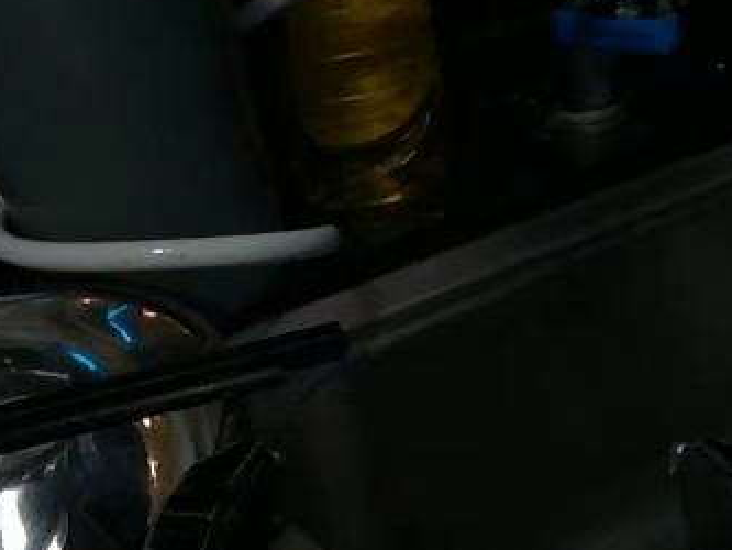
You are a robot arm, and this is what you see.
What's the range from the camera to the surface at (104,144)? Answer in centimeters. Depth: 34.4 cm.
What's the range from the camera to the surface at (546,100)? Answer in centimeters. Depth: 49.1 cm.
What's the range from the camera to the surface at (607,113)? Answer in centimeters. Depth: 47.3 cm.
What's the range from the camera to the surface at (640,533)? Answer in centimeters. Depth: 48.6 cm.
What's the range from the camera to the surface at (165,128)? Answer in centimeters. Depth: 35.0 cm.
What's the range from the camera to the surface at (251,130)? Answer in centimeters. Depth: 38.3 cm.
